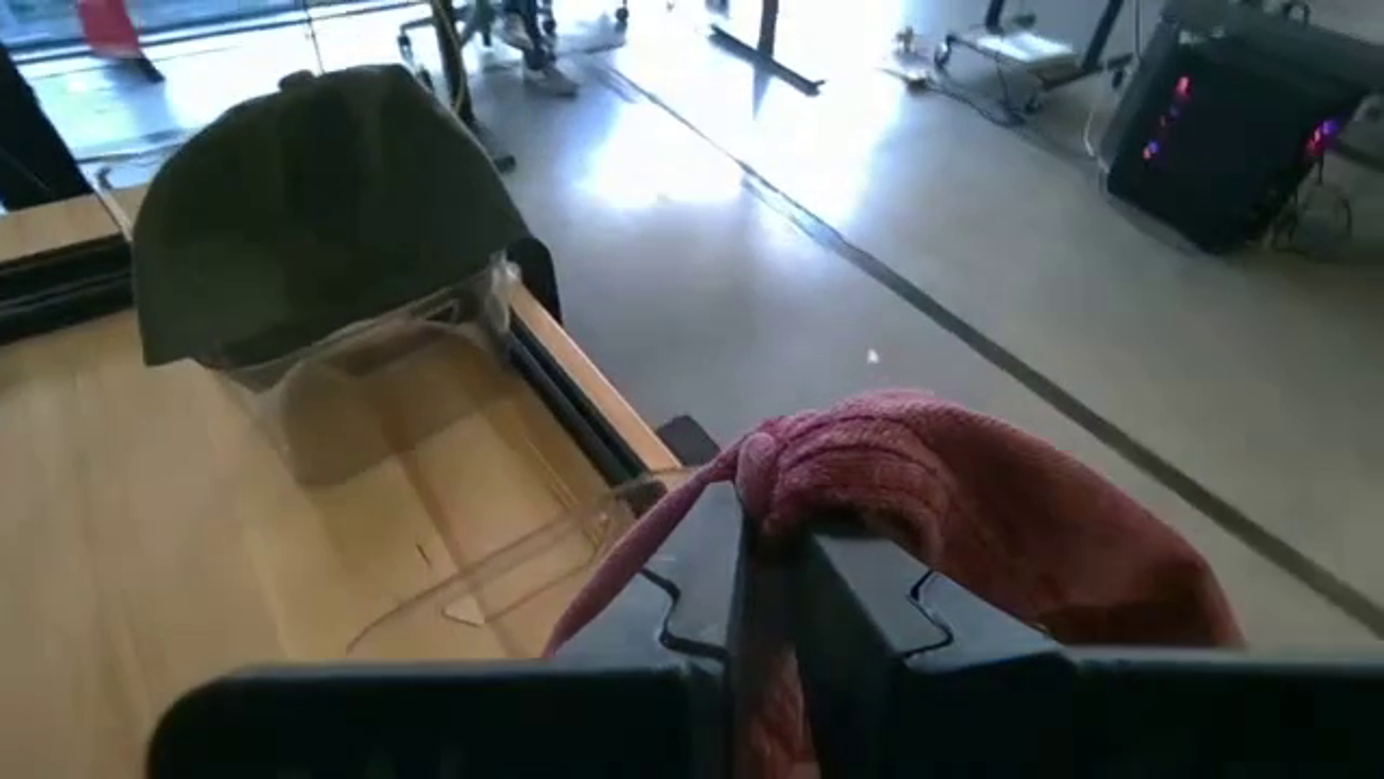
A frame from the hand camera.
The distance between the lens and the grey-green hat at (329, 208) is 35.4cm.
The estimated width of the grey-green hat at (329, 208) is 11.2cm.
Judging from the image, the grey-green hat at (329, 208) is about 16.9cm long.
